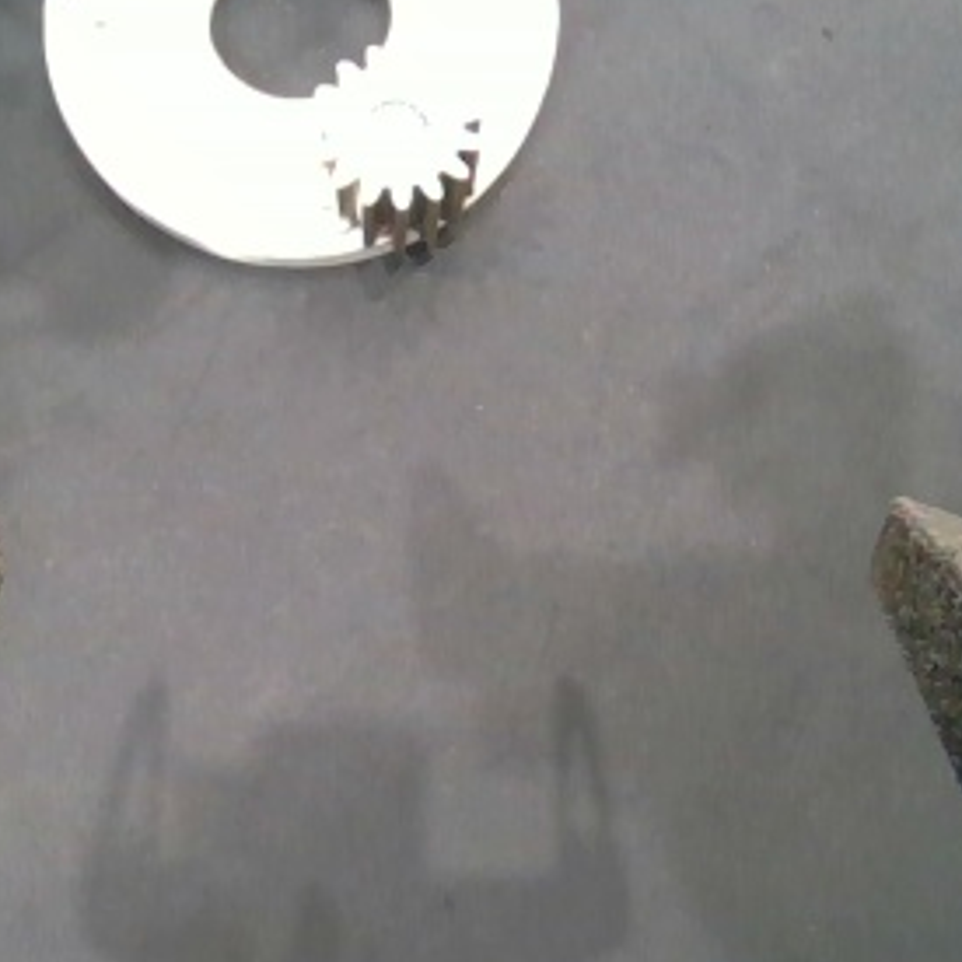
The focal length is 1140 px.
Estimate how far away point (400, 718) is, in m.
0.287
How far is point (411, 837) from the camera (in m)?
0.284
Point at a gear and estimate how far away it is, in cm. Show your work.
Location: (397, 138)
Edges: (344, 213), (430, 107)
Apparent size = sqrt((430 - 344)^2 + (213 - 107)^2) = 136 px
True size: about 3.1 cm
Distance from the camera = focal length * true size / apparent size = 1140 * 3.1 / 136 = 26.0 cm
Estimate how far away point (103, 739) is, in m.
0.289
